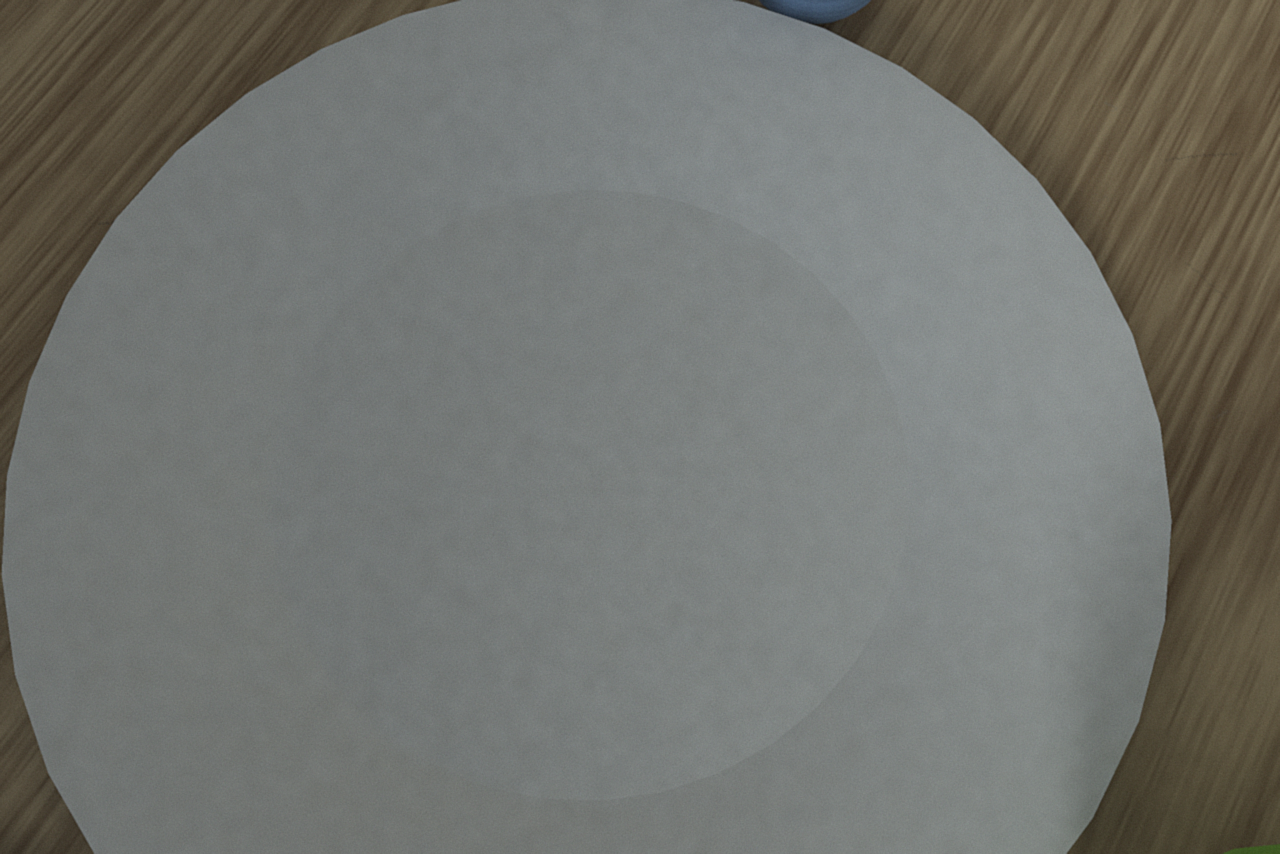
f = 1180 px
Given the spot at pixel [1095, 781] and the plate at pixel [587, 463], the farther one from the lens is the plate at pixel [587, 463].
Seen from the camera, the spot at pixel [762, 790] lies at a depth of 25.1 cm.
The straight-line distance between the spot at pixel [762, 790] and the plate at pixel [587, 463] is 8.3 cm.
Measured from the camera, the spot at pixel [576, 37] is 30.9 cm away.
